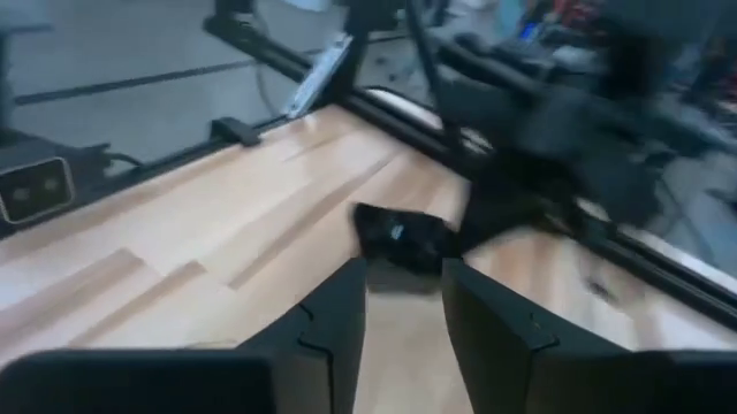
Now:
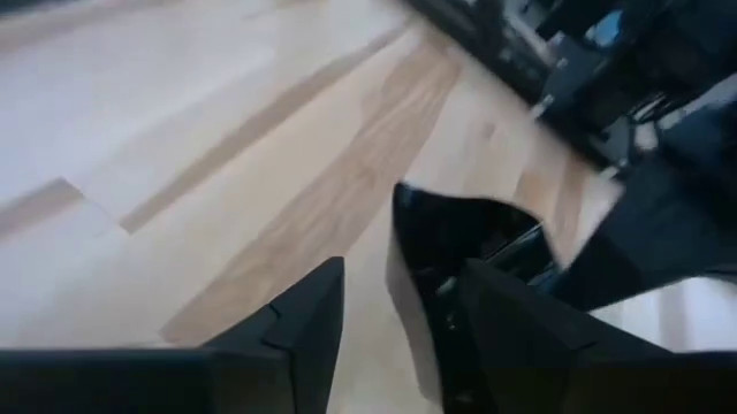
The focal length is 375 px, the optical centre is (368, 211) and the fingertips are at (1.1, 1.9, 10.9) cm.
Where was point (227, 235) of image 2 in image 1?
[291, 289]
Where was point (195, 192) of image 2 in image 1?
[269, 266]
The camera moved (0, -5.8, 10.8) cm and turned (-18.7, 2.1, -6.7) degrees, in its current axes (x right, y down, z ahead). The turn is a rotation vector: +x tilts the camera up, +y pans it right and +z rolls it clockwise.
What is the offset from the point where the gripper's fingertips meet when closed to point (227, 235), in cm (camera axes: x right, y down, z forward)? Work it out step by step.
Match in image 1: (291, 289)
Lens distortion: small
Corrected for the turn = (291, 289) rotated by (18.7, -2.1, 6.7) degrees = (276, 155)
Parallax in y = 155 - 235 = -80 px
Pixels from centre = 155 - 211 = -56 px
Depth = (focal length * move down - pixels from centre * move ahead) / parallax = (375 * (-5.8) - (-56) * 10.8) / (-80) = (-2175 - (-604.8)) / (-80) = -1570.2 / (-80) = 19.6 cm
Right of the camera = (x - centre x) * depth / focal length = (227 - 368) * 19.6 / 375 = -7.4 cm
Down from the camera = (y - centre y) * depth / focal length = (235 - 211) * 19.6 / 375 = 1.3 cm
From the fingertips = (right, down, depth) - fingertips = (-7.4, 1.3, 19.6) - (1.1, 1.9, 10.9) = (-8.5, -0.6, 8.7) cm
Would the fingertips close on that exact spot? no
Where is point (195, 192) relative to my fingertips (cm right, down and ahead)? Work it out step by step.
Match in image 1: (269, 266)
Lens distortion: small
Corrected for the turn = (269, 266) rotated by (18.7, -2.1, 6.7) degrees = (254, 130)
Parallax in y = 130 - 192 = -62 px
Pixels from centre = 130 - 211 = -81 px
Depth = (focal length * move down - pixels from centre * move ahead) / parallax = (375 * (-5.8) - (-81) * 10.8) / (-62) = (-2175 - (-874.8)) / (-62) = -1300.2 / (-62) = 21.0 cm
Right of the camera = (x - centre x) * depth / focal length = (195 - 368) * 21.0 / 375 = -9.7 cm
Down from the camera = (y - centre y) * depth / focal length = (192 - 211) * 21.0 / 375 = -1.1 cm
From the fingertips = (right, down, depth) - fingertips = (-9.7, -1.1, 21.0) - (1.1, 1.9, 10.9) = (-10.8, -3.0, 10.1) cm
Would the fingertips close on that exact spot? no
